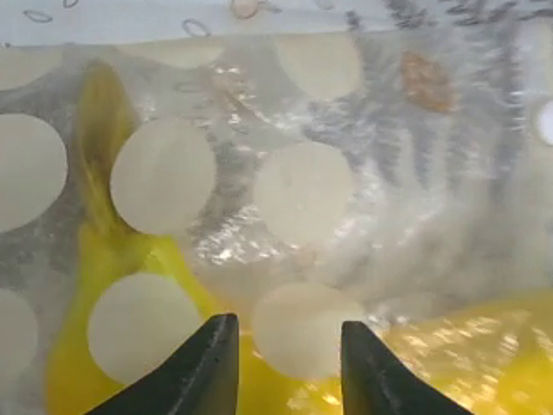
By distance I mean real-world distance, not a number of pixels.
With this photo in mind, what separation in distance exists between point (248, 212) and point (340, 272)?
0.043 meters

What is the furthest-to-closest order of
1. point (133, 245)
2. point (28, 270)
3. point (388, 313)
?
point (388, 313) → point (28, 270) → point (133, 245)

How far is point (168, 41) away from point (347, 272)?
100mm

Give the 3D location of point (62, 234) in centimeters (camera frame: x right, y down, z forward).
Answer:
(-6.9, 0.9, 21.9)

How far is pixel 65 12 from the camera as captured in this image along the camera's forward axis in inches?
8.34

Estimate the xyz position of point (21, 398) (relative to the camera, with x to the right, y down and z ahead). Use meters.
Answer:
(-0.085, 0.064, 0.222)

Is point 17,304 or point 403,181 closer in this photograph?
point 17,304

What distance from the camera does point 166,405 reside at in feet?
0.300

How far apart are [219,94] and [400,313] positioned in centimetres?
10.2

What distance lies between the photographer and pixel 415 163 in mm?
245

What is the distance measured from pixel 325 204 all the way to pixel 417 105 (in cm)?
5.0

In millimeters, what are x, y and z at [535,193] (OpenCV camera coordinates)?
(101, -5, 258)

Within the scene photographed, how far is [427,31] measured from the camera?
0.787 feet

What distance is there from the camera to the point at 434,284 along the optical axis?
25.2 cm

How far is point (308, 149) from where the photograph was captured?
0.766ft

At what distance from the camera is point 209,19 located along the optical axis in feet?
0.729

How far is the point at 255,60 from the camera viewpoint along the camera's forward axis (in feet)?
0.745

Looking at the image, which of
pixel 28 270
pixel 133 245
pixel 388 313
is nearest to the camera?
pixel 133 245

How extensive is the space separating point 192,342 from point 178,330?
0.221 ft

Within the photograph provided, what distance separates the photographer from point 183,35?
0.725 ft

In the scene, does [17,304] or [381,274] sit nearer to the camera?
[17,304]

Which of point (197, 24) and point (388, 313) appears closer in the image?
point (197, 24)

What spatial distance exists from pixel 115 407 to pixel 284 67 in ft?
0.521
